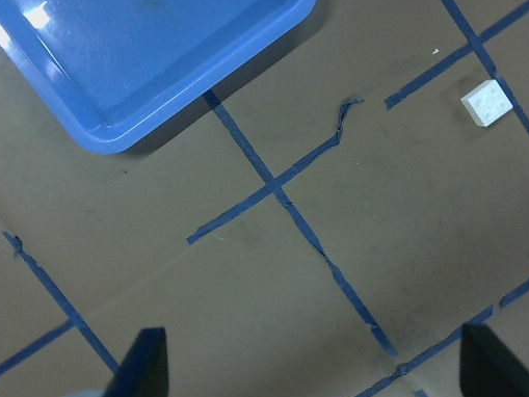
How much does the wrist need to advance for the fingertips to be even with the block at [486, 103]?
301 mm.

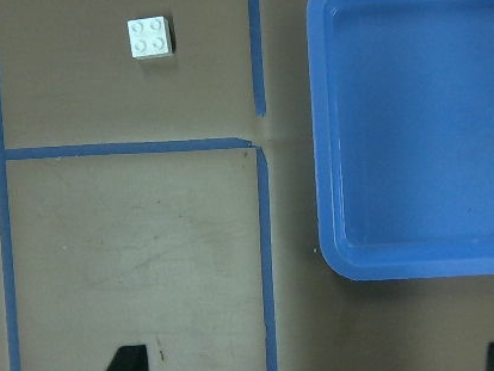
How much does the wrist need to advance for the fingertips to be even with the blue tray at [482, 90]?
348 mm.

